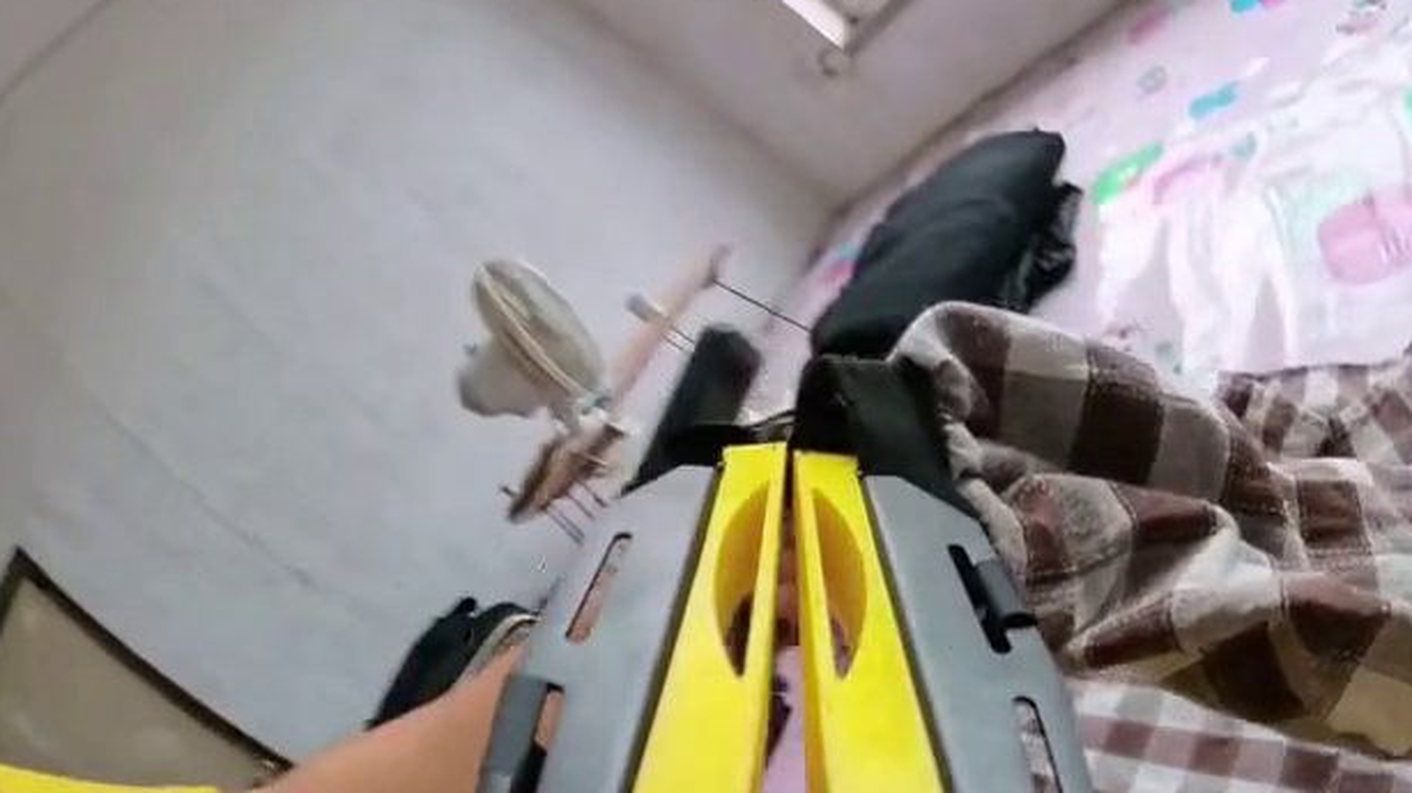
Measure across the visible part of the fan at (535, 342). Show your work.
True size ~ 21.5 cm
Endpoints: (528, 415), (543, 276)
Size in pixels = sqrt((543 - 528)**2 + (415 - 276)**2) = 140 px
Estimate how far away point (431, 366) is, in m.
1.67
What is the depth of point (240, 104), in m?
1.34
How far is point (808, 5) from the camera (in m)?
1.78
